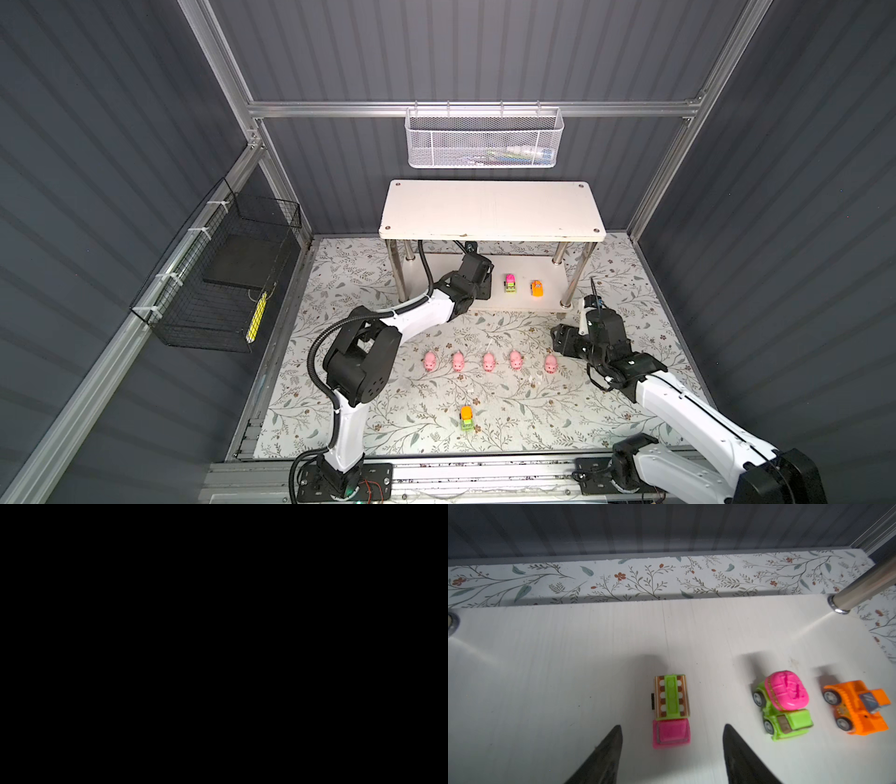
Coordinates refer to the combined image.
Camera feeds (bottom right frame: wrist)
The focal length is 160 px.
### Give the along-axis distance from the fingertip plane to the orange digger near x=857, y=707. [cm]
approximately 4 centimeters

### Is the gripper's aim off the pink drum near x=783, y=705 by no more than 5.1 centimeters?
no

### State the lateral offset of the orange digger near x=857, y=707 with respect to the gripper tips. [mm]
right 167 millimeters

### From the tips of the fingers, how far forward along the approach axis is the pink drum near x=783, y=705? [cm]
approximately 3 centimeters

